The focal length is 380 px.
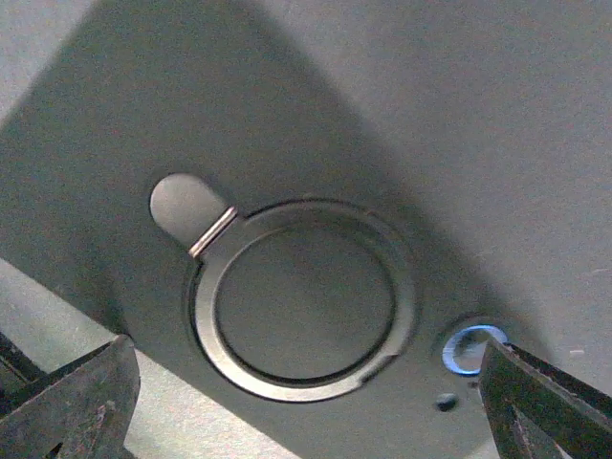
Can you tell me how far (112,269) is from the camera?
100 millimetres

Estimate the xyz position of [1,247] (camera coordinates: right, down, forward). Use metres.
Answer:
(-0.079, 0.004, 0.096)

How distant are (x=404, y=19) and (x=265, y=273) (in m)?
0.072

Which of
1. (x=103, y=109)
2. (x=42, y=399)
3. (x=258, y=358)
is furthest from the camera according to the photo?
(x=258, y=358)

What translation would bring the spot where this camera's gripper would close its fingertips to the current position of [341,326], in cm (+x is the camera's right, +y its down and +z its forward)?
(1.0, -0.5, 1.6)

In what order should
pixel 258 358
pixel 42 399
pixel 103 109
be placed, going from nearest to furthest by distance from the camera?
1. pixel 42 399
2. pixel 103 109
3. pixel 258 358

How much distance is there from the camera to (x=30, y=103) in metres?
0.086

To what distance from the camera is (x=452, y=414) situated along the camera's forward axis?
12.7 centimetres

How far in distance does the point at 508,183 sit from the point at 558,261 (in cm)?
3.1

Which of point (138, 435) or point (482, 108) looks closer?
point (482, 108)

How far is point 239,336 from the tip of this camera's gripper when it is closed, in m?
0.025

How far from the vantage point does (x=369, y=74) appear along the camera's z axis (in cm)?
9.0

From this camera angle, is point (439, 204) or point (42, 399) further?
point (439, 204)

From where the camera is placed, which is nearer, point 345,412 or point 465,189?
point 465,189

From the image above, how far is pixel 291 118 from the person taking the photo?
0.301 feet

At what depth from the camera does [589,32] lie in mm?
91

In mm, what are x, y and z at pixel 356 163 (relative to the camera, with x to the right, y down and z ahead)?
(13, -18, 96)

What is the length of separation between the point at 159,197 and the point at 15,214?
0.119ft

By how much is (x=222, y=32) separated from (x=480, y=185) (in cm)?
7.5

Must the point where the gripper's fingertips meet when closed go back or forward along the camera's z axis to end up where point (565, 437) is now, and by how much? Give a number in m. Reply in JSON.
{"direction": "back", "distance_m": 0.031}

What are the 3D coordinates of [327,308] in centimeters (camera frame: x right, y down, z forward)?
(0.6, 2.2, 11.0)

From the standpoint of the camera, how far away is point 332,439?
0.126 m

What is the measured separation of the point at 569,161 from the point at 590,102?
0.60 inches

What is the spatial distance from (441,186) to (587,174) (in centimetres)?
4.2

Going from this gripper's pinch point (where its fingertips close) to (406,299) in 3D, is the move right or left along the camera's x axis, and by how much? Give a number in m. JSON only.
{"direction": "right", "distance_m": 0.029}

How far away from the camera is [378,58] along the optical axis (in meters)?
0.089

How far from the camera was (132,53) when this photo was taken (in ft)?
0.276
